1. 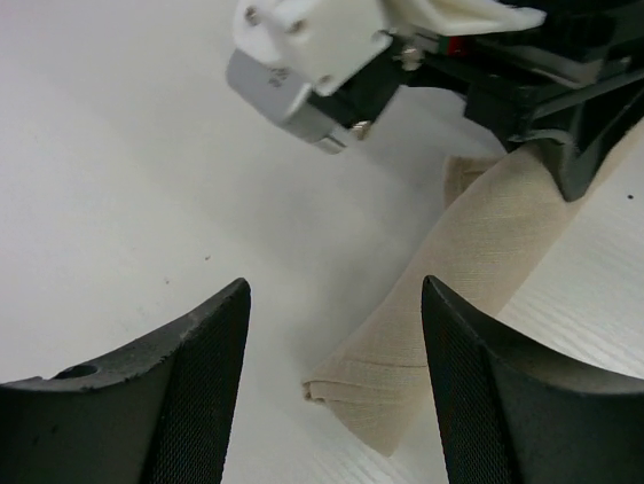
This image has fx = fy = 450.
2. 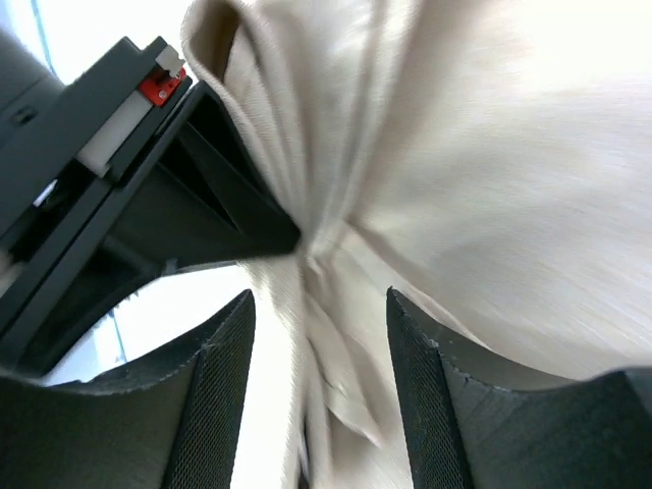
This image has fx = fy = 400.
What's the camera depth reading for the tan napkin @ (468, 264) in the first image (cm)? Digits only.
20.1
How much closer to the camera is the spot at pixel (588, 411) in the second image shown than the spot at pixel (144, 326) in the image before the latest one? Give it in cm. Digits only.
23.0
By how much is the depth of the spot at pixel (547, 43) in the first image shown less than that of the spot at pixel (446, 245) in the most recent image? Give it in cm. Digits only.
3.4
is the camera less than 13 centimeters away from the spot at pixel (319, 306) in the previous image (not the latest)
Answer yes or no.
no
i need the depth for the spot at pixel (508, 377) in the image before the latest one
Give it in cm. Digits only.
7.4
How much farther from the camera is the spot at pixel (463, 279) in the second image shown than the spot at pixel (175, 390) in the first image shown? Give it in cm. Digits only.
5.9
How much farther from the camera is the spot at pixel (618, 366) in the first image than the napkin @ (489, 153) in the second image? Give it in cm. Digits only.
7.5
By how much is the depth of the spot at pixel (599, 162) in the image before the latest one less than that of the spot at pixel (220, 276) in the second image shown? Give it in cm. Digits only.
5.1
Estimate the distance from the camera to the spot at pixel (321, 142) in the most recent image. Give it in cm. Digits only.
17.3
